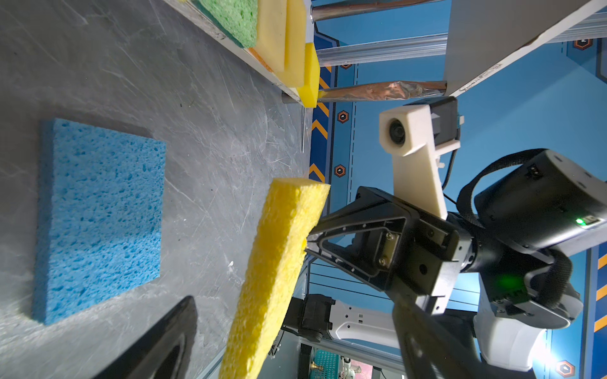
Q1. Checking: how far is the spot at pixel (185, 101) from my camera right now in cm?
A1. 23.8 centimetres

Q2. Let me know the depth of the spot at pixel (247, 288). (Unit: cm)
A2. 10.1 centimetres

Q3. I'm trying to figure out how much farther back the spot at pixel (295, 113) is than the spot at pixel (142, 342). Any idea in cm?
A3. 52.9 centimetres

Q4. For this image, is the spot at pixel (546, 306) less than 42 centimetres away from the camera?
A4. Yes

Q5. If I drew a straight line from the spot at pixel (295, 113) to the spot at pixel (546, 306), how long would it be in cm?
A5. 54.8 centimetres

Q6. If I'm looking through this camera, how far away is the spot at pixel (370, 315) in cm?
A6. 45.0 centimetres

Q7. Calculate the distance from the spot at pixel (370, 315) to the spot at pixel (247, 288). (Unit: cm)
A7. 44.6 centimetres

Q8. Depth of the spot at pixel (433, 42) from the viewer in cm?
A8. 70.5 centimetres

